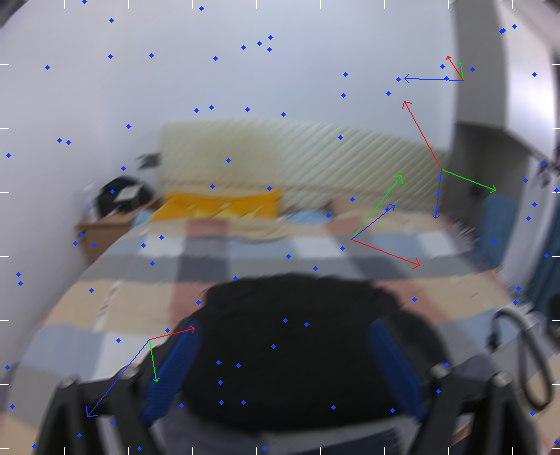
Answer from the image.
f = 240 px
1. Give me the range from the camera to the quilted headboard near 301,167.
128.1 centimetres
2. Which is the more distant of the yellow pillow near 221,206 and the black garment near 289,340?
The yellow pillow
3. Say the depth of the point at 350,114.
125.5 centimetres
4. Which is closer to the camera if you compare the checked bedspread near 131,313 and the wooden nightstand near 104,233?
The checked bedspread
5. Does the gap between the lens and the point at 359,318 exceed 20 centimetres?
Yes
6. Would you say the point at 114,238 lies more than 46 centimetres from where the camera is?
Yes
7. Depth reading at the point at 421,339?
36.8 centimetres
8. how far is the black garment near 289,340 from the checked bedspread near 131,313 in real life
45.3 centimetres
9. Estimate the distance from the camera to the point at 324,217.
122.8 centimetres
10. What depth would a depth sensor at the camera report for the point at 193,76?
115.2 centimetres
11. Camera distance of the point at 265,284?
49.1 centimetres
